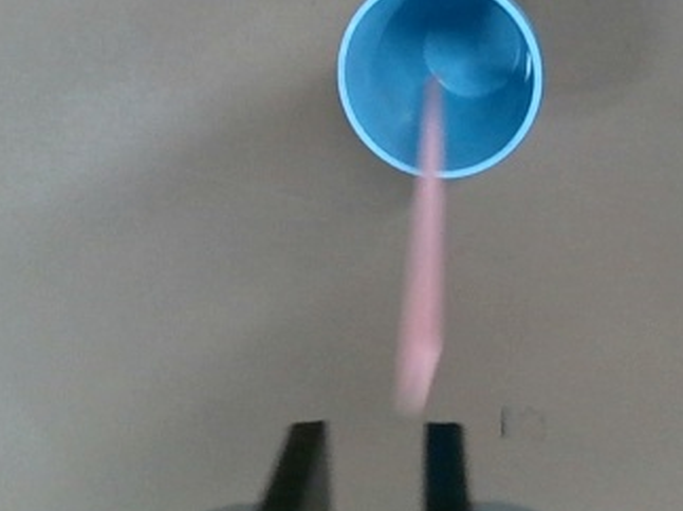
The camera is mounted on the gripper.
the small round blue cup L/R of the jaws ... right
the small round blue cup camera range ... 40.3 cm
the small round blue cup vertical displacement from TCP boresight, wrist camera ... 10.1 cm up
